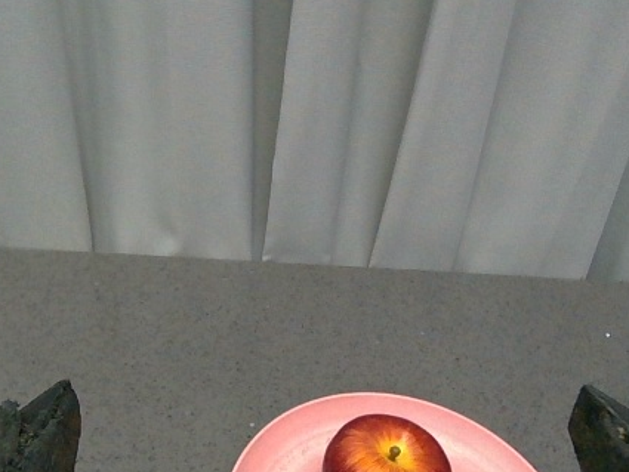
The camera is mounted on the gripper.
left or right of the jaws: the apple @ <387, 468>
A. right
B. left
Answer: A
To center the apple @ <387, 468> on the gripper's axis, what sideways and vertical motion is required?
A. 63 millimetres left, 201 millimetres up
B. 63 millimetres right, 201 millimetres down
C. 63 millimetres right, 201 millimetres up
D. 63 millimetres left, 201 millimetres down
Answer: B
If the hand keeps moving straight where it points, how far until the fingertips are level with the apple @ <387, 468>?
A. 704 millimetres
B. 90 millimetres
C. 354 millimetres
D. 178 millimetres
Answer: D
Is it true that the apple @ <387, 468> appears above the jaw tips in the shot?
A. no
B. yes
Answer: A
